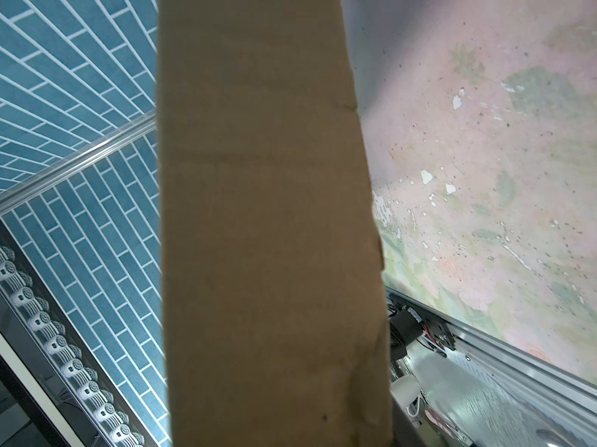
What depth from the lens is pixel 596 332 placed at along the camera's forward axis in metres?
0.219

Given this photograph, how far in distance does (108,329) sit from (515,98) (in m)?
1.006

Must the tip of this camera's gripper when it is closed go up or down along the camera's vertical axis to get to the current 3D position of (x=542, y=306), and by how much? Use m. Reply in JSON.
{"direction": "down", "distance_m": 0.028}

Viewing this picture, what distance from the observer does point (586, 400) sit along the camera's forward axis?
26.5cm

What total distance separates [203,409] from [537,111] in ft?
0.855

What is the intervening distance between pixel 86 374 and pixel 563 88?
111.6 cm

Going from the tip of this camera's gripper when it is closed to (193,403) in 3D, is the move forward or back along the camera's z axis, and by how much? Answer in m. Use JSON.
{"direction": "back", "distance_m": 0.028}

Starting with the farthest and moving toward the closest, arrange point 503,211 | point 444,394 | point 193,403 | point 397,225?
point 444,394 > point 397,225 > point 503,211 > point 193,403

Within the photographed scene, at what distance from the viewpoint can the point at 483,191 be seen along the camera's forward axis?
0.844ft

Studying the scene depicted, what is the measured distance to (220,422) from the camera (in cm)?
6.5

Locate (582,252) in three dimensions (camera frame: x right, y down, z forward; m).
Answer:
(0.230, 0.022, 0.200)

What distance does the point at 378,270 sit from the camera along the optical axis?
8.3 cm

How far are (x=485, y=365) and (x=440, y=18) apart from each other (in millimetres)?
478

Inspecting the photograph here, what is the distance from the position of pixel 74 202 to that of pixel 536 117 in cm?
101.4

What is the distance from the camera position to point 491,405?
0.468 m

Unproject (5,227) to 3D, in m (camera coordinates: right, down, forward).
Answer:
(-0.837, 0.012, 0.730)

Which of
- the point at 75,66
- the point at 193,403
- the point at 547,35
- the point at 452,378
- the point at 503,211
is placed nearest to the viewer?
the point at 193,403

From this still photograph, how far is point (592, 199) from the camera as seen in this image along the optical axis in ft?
0.582

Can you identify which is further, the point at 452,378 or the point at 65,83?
the point at 452,378

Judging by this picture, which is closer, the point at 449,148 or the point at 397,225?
the point at 449,148

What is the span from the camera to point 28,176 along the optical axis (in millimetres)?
713

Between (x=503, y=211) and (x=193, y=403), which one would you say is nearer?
(x=193, y=403)

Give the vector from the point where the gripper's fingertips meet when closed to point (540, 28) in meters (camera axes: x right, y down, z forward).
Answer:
(0.152, -0.169, 0.069)

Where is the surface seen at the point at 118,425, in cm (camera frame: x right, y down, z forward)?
(-55.2, 57.8, 75.1)

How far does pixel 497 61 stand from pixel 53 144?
911 mm

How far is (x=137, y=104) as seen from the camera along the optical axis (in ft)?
2.325

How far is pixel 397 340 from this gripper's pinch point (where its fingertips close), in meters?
0.524
